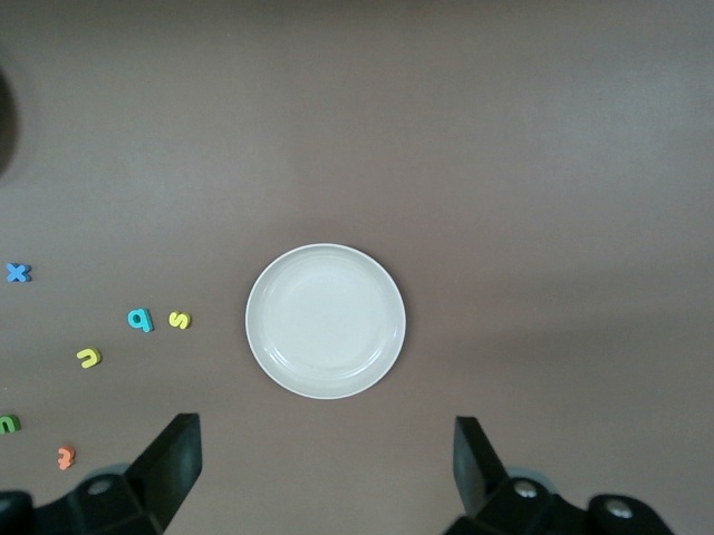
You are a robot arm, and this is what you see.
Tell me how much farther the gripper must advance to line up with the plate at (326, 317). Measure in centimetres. 38.9
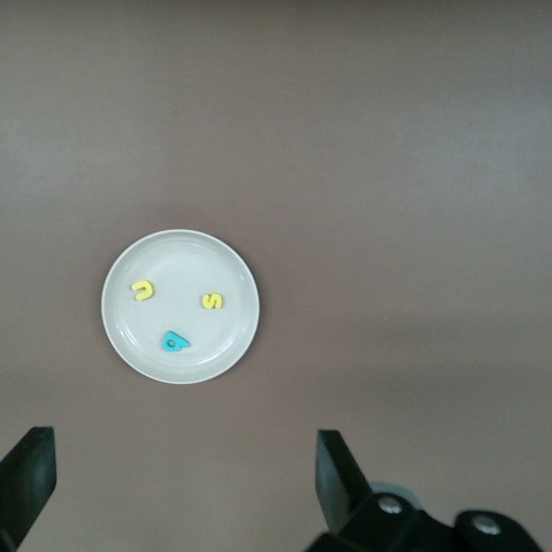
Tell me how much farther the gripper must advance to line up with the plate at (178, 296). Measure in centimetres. 41.7
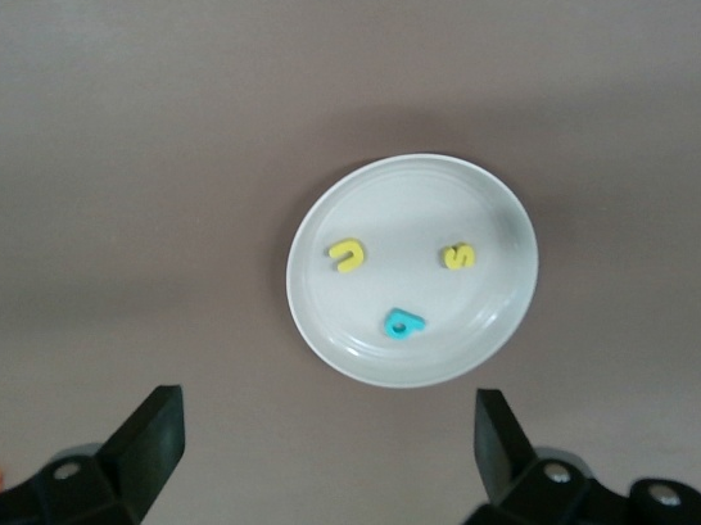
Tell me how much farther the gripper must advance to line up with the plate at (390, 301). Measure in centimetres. 24.8
